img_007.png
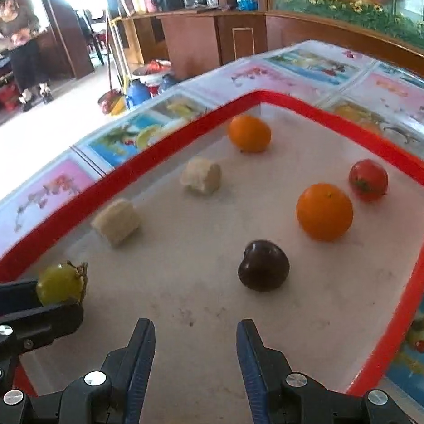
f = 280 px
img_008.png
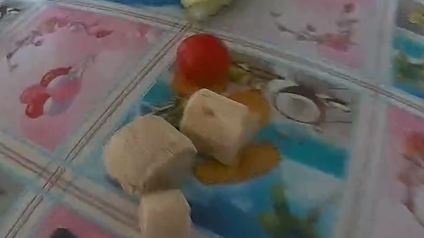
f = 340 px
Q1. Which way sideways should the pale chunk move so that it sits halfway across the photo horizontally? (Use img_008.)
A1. right

